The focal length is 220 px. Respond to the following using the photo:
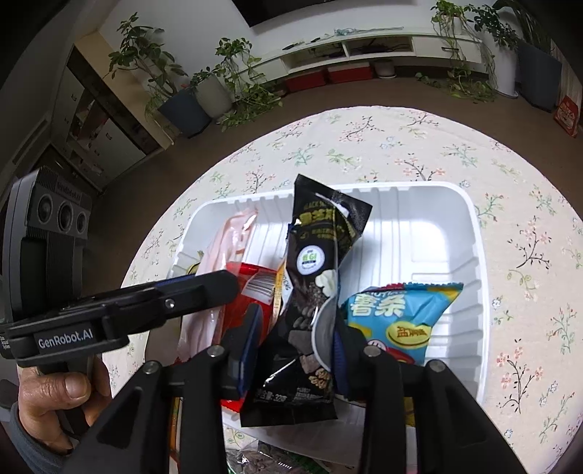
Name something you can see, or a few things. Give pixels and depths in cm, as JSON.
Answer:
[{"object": "black packet", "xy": [313, 292], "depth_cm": 10.8}]

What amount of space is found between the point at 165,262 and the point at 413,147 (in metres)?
0.341

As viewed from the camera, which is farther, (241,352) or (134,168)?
(134,168)

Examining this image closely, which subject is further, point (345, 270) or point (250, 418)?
point (345, 270)

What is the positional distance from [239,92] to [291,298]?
6.203ft

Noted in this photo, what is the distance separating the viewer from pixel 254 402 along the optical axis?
96 mm

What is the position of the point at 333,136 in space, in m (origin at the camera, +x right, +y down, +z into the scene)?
(0.052, -0.152, 0.259)

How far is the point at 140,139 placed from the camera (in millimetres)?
2026

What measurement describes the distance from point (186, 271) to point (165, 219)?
0.543 ft

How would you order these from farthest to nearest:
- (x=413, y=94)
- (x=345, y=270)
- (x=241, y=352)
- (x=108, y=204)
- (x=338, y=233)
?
(x=108, y=204), (x=413, y=94), (x=345, y=270), (x=338, y=233), (x=241, y=352)

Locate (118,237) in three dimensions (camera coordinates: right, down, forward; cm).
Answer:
(-166.1, -15.5, 165.2)

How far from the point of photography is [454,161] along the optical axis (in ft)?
0.539

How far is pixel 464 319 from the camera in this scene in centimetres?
10.4

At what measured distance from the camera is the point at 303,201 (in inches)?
5.22

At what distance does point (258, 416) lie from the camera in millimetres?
96

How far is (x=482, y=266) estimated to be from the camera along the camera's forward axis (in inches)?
3.98

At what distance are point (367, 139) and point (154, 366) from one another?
0.282 meters

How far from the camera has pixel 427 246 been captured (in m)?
0.155
